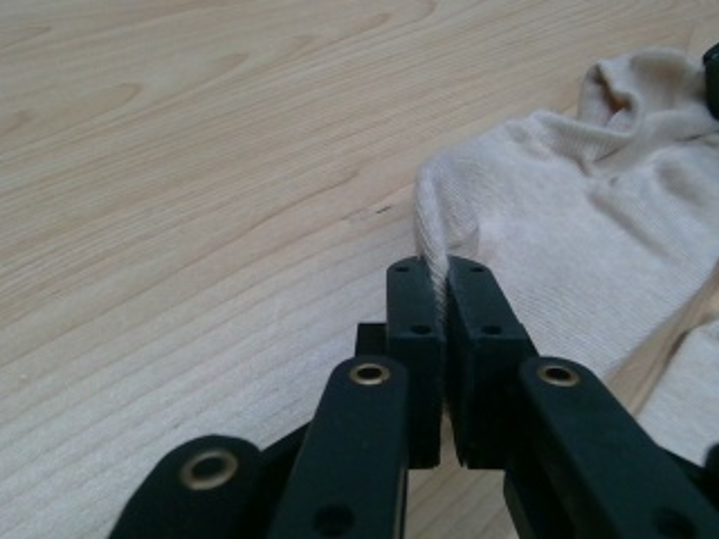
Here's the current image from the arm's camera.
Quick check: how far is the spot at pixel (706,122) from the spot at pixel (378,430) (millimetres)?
approximately 187 mm
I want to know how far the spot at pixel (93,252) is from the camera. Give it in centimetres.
approximately 16.0 cm
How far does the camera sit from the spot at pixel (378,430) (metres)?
approximately 0.061 m
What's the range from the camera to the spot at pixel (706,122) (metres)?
approximately 0.175 m
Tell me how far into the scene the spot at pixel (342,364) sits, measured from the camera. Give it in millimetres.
approximately 74 mm
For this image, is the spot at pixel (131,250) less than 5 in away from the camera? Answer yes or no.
no
